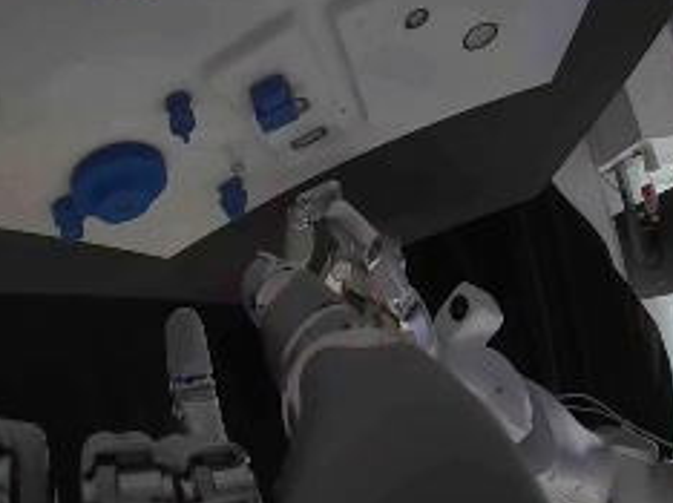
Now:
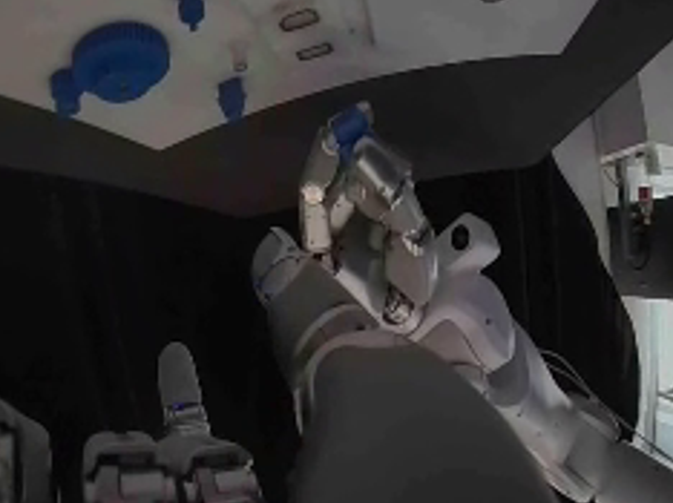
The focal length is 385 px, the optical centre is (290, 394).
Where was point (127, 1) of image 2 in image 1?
[118, 122]
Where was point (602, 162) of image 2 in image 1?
[601, 171]
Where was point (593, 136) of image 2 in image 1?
[589, 150]
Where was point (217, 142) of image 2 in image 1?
[223, 241]
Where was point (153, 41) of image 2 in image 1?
[149, 157]
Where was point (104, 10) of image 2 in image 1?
[96, 134]
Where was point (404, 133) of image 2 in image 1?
[406, 197]
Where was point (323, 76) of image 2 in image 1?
[319, 160]
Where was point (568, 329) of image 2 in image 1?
[593, 348]
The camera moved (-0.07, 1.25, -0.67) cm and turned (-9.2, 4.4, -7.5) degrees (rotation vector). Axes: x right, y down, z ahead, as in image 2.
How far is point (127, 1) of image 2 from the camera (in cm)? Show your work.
In image 1: (118, 122)
Lens distortion: too large to triangulate
Depth by eye ≈ 15.2 cm
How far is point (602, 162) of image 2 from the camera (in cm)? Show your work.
In image 1: (601, 171)
Lens distortion: too large to triangulate
Depth by eye ≈ 118.6 cm
